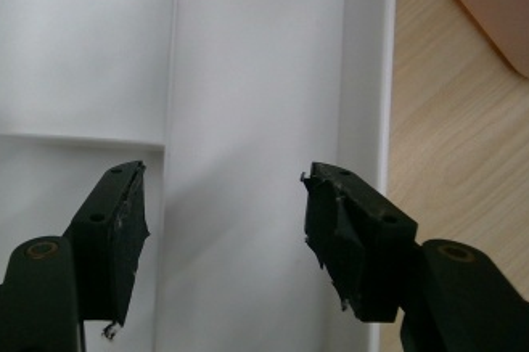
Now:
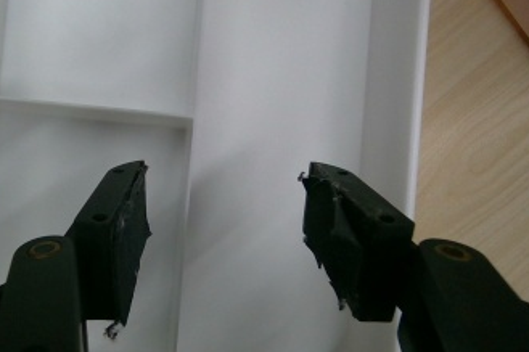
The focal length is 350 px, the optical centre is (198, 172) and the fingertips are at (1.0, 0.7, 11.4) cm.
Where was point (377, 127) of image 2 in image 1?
[350, 142]
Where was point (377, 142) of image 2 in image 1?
[350, 156]
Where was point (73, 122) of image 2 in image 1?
[52, 149]
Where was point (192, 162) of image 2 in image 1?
[167, 181]
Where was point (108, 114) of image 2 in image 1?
[85, 141]
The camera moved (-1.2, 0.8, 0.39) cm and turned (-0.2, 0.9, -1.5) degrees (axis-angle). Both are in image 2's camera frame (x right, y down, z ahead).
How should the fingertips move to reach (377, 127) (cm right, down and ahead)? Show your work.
Same point in image 1: (350, 142)
Lens distortion: small
Without the rotation = (350, 142) rotated by (0.2, -0.9, 1.5) degrees = (344, 145)
Parallax in x = 344 - 377 = -33 px
Pixels from centre = 344 - 198 = 146 px
Depth = (focal length × move right - pixels from centre × move ahead) / parallax = (350 × (-1.2) - 146 × 0.39) / (-33) = (-420 - 56.94) / (-33) = -476.94 / (-33) = 14.5 cm
Right of the camera = (x - centre x) × depth / focal length = (377 - 198) × 14.5 / 350 = 7.4 cm
Down from the camera = (y - centre y) × depth / focal length = (127 - 172) × 14.5 / 350 = -1.9 cm
From the fingertips = (right, down, depth) - fingertips = (7.4, -1.9, 14.5) - (1.0, 0.7, 11.4) = (6.4, -2.6, 3.1) cm
Would closing now pinch that exact spot? no
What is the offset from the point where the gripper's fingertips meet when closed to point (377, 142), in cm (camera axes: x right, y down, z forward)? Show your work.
Same point in image 1: (350, 156)
Lens distortion: small
Without the rotation = (350, 156) rotated by (0.2, -0.9, 1.5) degrees = (344, 159)
Parallax in x = 344 - 377 = -33 px
Pixels from centre = 344 - 198 = 146 px
Depth = (focal length × move right - pixels from centre × move ahead) / parallax = (350 × (-1.2) - 146 × 0.39) / (-33) = (-420 - 56.94) / (-33) = -476.94 / (-33) = 14.5 cm
Right of the camera = (x - centre x) × depth / focal length = (377 - 198) × 14.5 / 350 = 7.4 cm
Down from the camera = (y - centre y) × depth / focal length = (142 - 172) × 14.5 / 350 = -1.2 cm
From the fingertips = (right, down, depth) - fingertips = (7.4, -1.2, 14.5) - (1.0, 0.7, 11.4) = (6.4, -1.9, 3.1) cm
Would closing now pinch that exact spot? no
